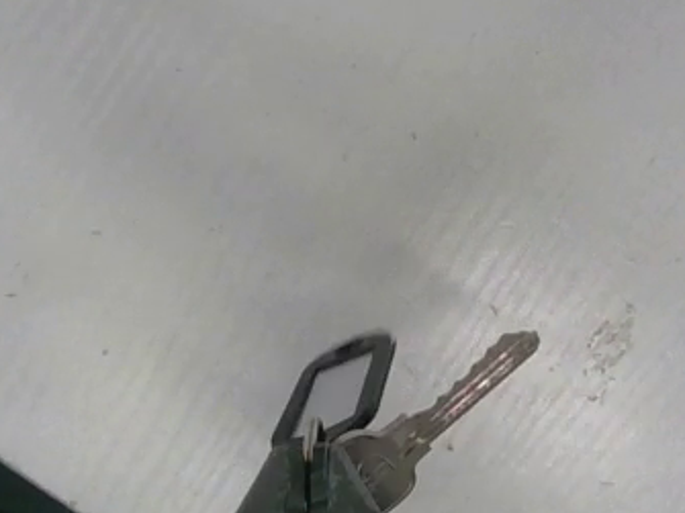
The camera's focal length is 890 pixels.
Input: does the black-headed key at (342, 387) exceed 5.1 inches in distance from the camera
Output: yes
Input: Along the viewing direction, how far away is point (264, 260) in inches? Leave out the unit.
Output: 8.6
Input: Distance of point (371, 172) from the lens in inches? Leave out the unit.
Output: 8.6
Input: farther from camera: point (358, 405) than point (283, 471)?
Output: yes
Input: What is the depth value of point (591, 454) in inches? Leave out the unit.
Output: 8.6
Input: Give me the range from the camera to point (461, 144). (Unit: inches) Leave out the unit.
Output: 8.5
